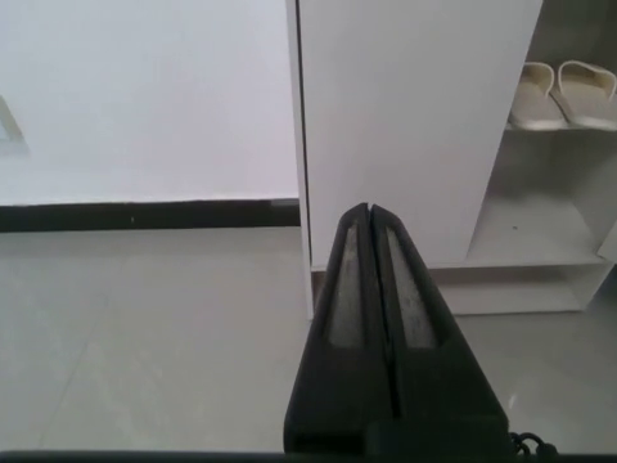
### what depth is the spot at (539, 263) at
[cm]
The camera is 63.5cm from the spot at (539, 263).

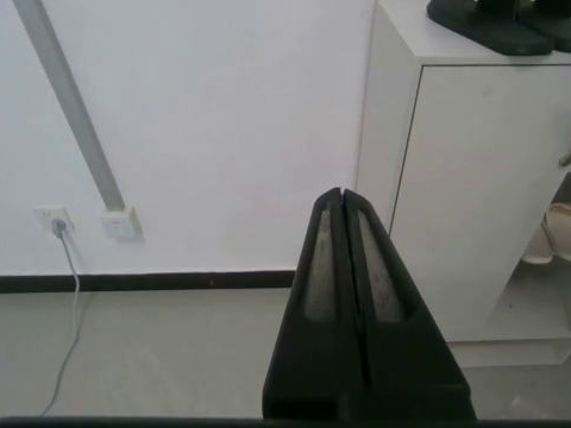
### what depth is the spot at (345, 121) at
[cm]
The camera is 76.3cm from the spot at (345, 121).

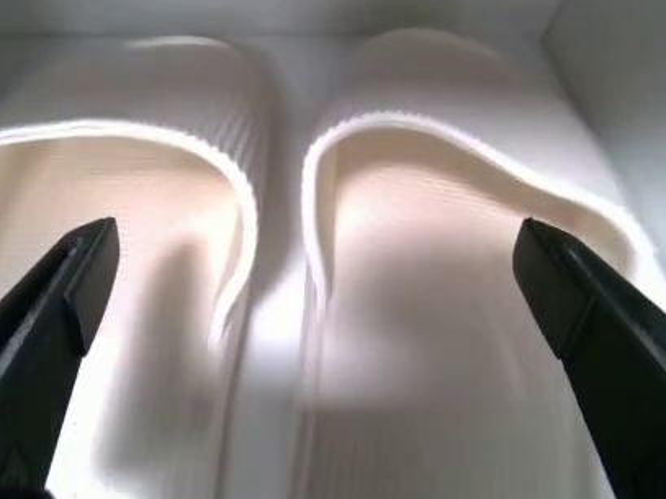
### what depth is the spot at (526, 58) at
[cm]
The camera is 25.1cm from the spot at (526, 58).

